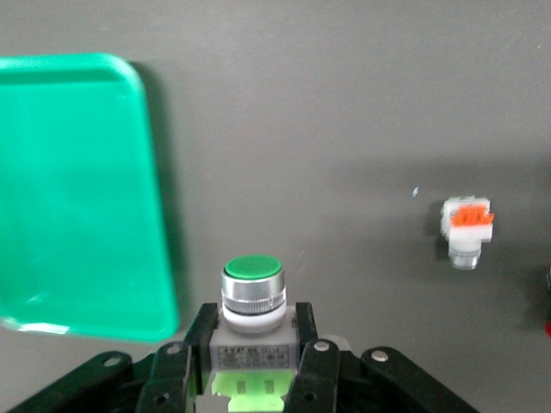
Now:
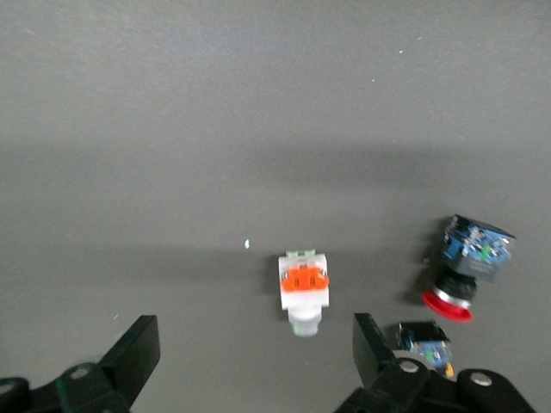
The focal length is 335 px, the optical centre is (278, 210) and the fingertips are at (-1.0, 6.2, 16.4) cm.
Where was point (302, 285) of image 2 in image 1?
[469, 221]
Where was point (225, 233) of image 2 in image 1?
[396, 184]
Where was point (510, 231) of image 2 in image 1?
out of view
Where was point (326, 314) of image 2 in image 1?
[484, 250]
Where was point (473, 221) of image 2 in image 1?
out of view
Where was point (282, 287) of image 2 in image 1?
[450, 224]
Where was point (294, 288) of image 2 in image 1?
[461, 223]
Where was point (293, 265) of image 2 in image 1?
[460, 204]
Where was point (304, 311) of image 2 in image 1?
[467, 245]
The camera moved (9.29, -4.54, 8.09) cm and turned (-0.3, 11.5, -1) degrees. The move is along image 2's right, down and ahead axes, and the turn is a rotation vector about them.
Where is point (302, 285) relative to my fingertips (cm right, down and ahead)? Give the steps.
Match in image 1: (469, 221)
Lens distortion: small
With the camera's turn undone = (469, 221) rotated by (0.3, -11.5, 1) degrees = (388, 221)
Shift in x = 388 - 302 = 86 px
Pixels from centre = 388 - 278 = 110 px
Depth = (focal length * move right - pixels from centre * move ahead) / shift = (335 * 9.29 - 110 * 8.09) / 86 = (3112.15 - 889.9) / 86 = 2222.25 / 86 = 25.8 cm
Right of the camera = (x - centre x) * depth / focal length = (302 - 278) * 25.8 / 335 = 1.8 cm
Down from the camera = (y - centre y) * depth / focal length = (285 - 210) * 25.8 / 335 = 5.8 cm
From the fingertips = (right, down, depth) - fingertips = (1.8, 5.8, 25.8) - (-1.0, 6.2, 16.4) = (2.8, -0.4, 9.4) cm
Between the fingers? no
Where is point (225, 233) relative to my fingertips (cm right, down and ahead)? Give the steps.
Match in image 1: (396, 184)
Lens distortion: small
With the camera's turn undone = (396, 184) rotated by (0.3, -11.5, 1) degrees = (325, 185)
Shift in x = 325 - 225 = 100 px
Pixels from centre = 325 - 278 = 47 px
Depth = (focal length * move right - pixels from centre * move ahead) / shift = (335 * 9.29 - 47 * 8.09) / 100 = (3112.15 - 380.23) / 100 = 2731.92 / 100 = 27.3 cm
Right of the camera = (x - centre x) * depth / focal length = (225 - 278) * 27.3 / 335 = -4.3 cm
Down from the camera = (y - centre y) * depth / focal length = (233 - 210) * 27.3 / 335 = 1.9 cm
From the fingertips = (right, down, depth) - fingertips = (-4.3, 1.9, 27.3) - (-1.0, 6.2, 16.4) = (-3.3, -4.3, 10.9) cm
Between the fingers? no
